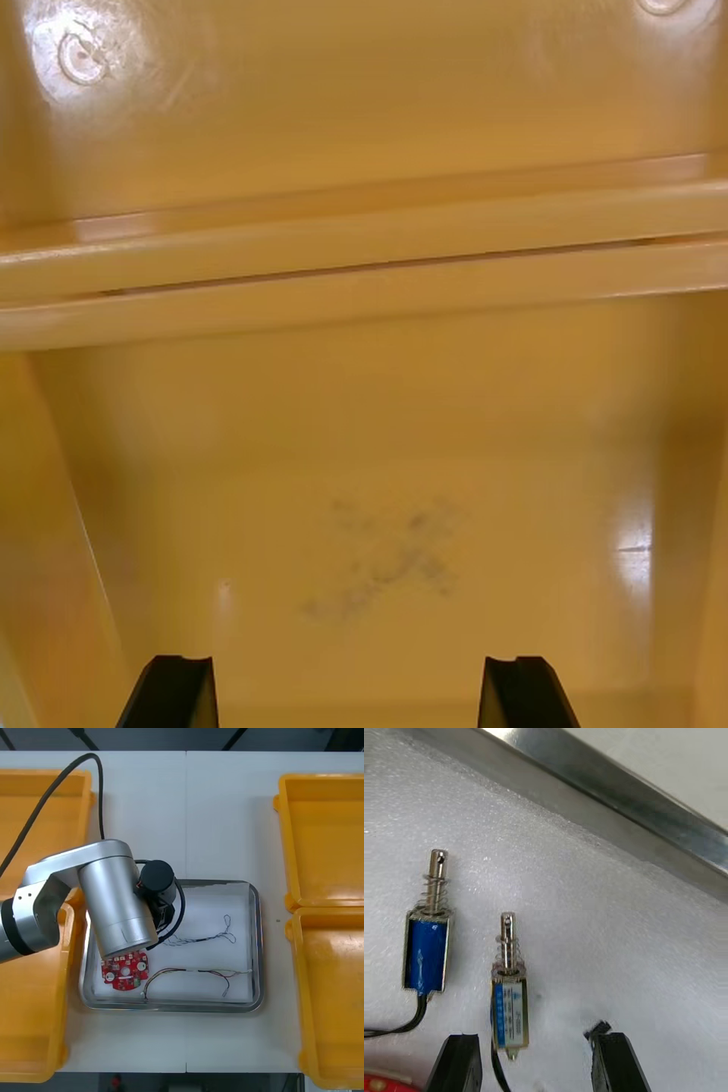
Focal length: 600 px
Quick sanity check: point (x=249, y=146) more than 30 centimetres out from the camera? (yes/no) no
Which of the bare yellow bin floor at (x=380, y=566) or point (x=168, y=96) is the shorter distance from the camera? point (x=168, y=96)
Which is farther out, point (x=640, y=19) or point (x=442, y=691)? point (x=442, y=691)
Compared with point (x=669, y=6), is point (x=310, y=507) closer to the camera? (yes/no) no
